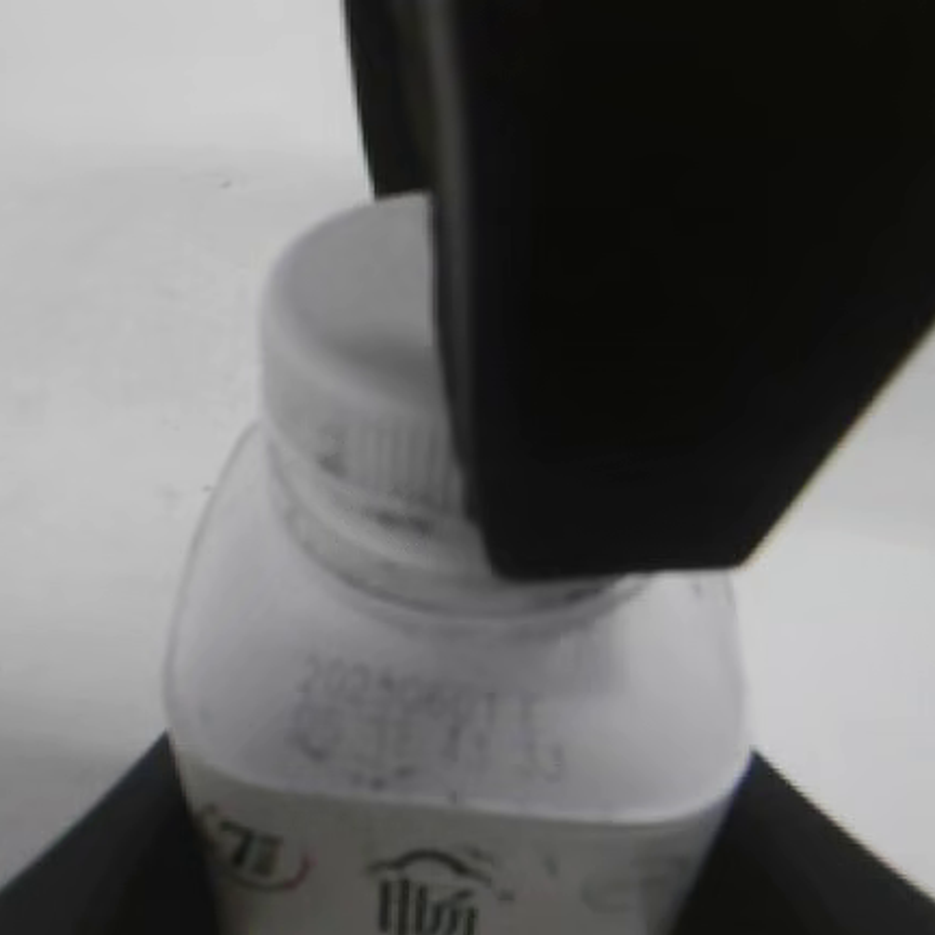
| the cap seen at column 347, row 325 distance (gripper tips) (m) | 0.060 |
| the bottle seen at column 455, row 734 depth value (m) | 0.087 |
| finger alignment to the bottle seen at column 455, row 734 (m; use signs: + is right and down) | [+0.000, -0.026] |
